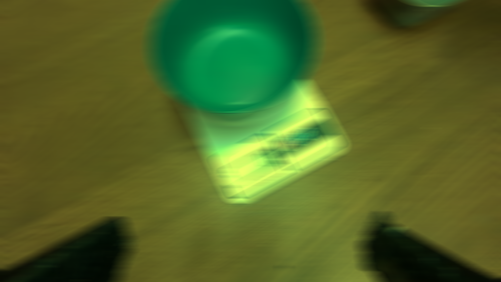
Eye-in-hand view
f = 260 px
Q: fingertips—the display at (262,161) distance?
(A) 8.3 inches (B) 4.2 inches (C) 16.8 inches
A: (A)
